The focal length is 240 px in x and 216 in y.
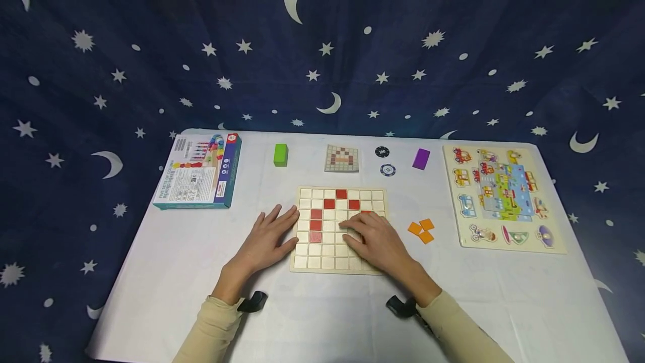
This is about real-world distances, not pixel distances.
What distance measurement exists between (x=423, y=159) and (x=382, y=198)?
0.169 metres

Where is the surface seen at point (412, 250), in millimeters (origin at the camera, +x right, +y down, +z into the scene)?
(202, 167, 516)

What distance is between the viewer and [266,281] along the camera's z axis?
1.636 feet

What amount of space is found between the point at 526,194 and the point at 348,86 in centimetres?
51.7

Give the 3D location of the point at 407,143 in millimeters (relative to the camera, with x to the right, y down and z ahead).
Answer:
(246, -120, 663)

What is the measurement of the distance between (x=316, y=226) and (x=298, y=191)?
11.1 centimetres

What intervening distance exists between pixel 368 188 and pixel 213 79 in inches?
17.70

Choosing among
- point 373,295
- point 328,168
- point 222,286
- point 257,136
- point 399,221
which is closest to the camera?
point 222,286

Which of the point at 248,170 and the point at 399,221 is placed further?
the point at 248,170

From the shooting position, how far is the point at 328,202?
575mm

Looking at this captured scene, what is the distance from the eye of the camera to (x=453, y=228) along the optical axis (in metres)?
0.539

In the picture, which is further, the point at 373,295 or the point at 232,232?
the point at 232,232

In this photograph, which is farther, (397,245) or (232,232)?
(232,232)

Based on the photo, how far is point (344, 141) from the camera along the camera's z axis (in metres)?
0.660

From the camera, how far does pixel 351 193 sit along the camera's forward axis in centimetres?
58.6

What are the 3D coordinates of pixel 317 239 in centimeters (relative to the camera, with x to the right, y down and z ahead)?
(-0.8, 14.4, 52.9)

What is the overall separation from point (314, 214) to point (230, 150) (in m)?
0.290

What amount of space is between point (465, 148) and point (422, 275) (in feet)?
1.382

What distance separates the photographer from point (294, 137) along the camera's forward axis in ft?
2.212

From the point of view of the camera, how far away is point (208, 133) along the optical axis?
65.1cm

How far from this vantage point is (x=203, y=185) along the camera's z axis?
56.9cm

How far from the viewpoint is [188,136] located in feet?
2.113

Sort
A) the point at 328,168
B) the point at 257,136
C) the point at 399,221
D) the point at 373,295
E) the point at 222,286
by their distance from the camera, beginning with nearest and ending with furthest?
1. the point at 222,286
2. the point at 373,295
3. the point at 399,221
4. the point at 328,168
5. the point at 257,136
